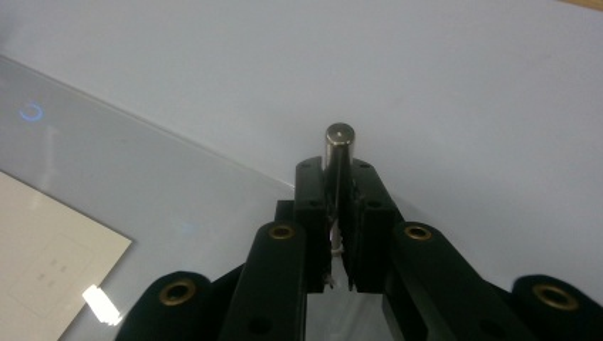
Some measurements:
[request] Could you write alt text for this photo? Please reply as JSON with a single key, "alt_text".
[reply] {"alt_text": "A black gripper holding a shiny metal piece above a pale surface, with a cream-coloured flat piece at the lower left."}
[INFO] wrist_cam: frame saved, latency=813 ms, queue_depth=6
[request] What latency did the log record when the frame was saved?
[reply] The log recorded a latency of 813 ms.
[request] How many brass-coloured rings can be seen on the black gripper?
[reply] Four brass-coloured rings
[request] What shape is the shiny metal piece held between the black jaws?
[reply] A cylinder with a rounded top
[request] What's the depth of the card seen at (57, 256) in this frame, in centimetres? Roughly is fine. Digits only.
[reply] 13
[request] Is point (359, 131) in excess of 27 cm from the lens? Reply YES or NO.
[reply] NO
[request] What is the distance between the camera and point (260, 131), in centimetres? Roughly is fine. Digits only.
[reply] 16
